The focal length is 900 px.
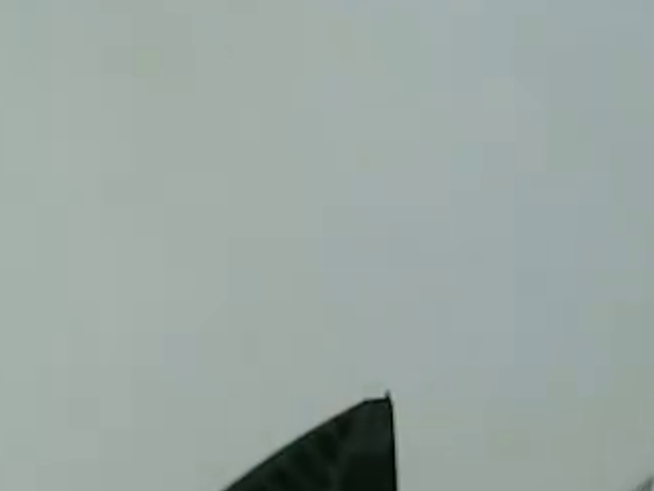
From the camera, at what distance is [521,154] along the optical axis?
44.9 cm

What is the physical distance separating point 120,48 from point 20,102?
5.0 centimetres

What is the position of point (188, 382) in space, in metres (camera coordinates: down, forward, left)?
(0.067, 0.451, 0.067)

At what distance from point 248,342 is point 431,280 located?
0.315 ft

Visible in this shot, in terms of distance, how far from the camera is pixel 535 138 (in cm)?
44.9

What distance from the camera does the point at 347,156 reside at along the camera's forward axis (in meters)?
0.442

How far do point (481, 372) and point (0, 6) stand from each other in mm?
281

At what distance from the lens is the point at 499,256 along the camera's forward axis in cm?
45.5

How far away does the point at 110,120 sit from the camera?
1.415 ft

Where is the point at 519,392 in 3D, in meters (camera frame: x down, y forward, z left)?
(0.077, 0.463, -0.101)

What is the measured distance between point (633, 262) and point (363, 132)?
0.158 meters

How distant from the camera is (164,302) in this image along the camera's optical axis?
44.7 cm

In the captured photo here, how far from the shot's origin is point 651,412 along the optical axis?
1.540 ft

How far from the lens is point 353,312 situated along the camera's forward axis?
453mm

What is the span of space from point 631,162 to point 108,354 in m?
0.278

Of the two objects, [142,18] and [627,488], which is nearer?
[142,18]

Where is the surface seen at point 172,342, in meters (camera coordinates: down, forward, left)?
(0.047, 0.449, 0.074)

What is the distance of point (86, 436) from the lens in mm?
451

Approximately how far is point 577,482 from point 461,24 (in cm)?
24.7
